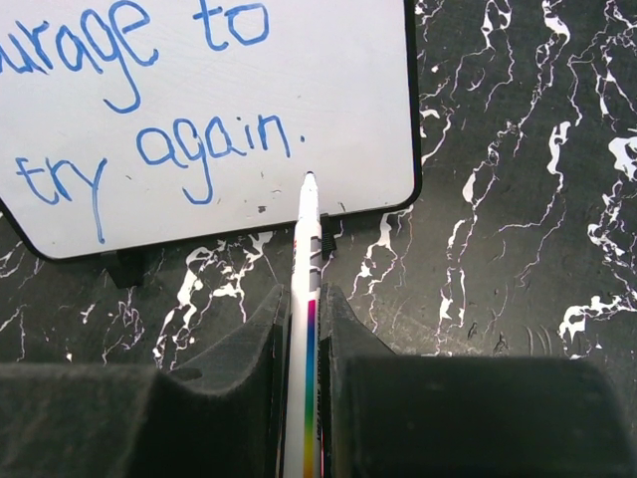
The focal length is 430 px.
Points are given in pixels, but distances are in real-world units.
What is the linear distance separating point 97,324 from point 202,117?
0.187m

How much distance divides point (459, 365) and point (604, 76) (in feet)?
1.426

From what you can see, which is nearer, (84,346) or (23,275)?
(84,346)

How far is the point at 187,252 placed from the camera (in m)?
0.351

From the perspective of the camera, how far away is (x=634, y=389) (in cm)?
28.1

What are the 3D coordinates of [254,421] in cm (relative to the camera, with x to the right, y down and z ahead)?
(-1.0, 2.9, 6.8)

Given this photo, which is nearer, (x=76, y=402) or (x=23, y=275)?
(x=76, y=402)

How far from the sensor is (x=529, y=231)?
1.068 feet

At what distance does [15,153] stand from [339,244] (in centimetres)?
23.0

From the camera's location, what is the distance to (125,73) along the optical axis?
0.255 meters

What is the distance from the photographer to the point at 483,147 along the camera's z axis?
1.161 feet

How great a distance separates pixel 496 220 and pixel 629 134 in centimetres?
13.7

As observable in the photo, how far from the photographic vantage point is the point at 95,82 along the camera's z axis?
258mm

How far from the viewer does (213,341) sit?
32.4 centimetres

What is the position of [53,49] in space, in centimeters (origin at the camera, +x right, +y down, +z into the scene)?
(-15.0, -10.7, 24.7)

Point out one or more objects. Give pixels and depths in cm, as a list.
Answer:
- whiteboard [344,90]: 26.3 cm
- white marker [308,229]: 15.5 cm

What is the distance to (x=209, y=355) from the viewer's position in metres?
0.088

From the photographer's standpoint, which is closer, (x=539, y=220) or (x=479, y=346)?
(x=479, y=346)
